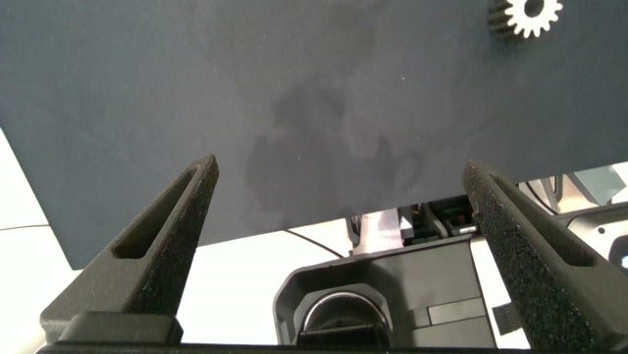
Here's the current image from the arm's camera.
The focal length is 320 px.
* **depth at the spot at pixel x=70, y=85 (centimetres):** 27
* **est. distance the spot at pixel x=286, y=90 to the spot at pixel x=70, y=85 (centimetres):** 18
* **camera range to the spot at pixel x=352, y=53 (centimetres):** 26
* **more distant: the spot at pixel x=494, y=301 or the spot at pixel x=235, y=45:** spot at pixel x=494, y=301
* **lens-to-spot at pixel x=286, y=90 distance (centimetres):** 27
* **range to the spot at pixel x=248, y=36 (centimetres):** 26
